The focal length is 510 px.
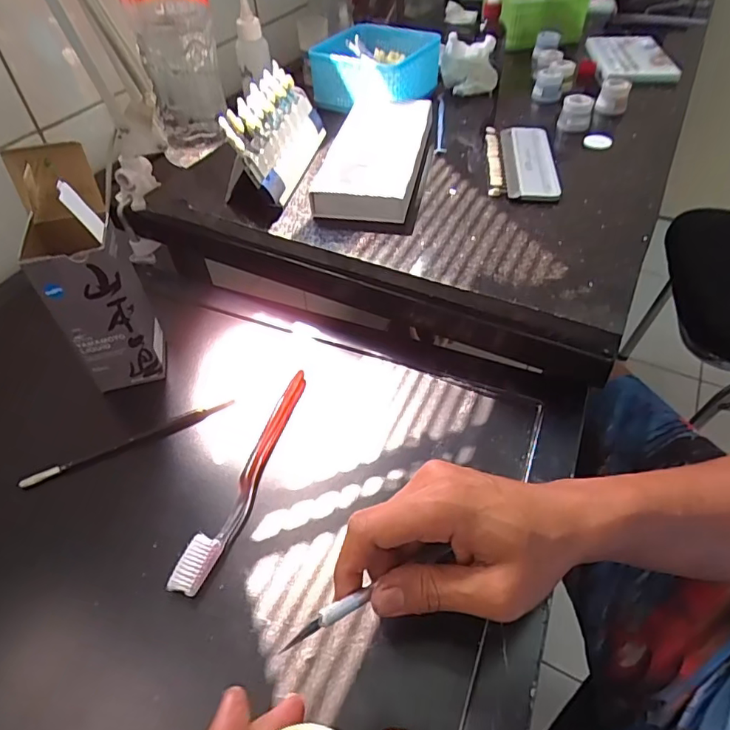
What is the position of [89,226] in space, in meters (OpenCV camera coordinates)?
(-0.185, -0.093, 0.343)

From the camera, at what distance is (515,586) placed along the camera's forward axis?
0.265 metres

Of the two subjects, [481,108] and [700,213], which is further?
[700,213]

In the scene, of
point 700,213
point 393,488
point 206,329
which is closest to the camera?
point 393,488

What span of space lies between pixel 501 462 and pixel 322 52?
0.510m

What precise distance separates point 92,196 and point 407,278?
0.815 ft

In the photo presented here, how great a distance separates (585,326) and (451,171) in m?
0.241

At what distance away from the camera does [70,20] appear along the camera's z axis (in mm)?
413

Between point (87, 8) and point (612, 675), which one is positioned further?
point (612, 675)

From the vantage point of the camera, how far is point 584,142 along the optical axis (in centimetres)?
56.9

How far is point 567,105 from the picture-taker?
1.871ft

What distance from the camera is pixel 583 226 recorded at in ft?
1.501

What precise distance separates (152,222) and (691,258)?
35.48 inches

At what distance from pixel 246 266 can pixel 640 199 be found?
387mm

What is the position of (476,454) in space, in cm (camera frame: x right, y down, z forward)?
(8.5, 6.8, 38.9)

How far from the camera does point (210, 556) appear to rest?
340mm

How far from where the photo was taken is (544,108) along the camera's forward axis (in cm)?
64.8

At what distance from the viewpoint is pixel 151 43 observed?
50.6 centimetres

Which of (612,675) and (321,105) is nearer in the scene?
(612,675)

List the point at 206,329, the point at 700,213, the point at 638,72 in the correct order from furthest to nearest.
the point at 700,213, the point at 638,72, the point at 206,329

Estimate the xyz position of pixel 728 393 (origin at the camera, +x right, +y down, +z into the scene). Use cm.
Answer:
(58.8, 4.6, 82.4)

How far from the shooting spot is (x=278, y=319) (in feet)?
1.630

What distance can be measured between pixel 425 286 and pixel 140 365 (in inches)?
9.76
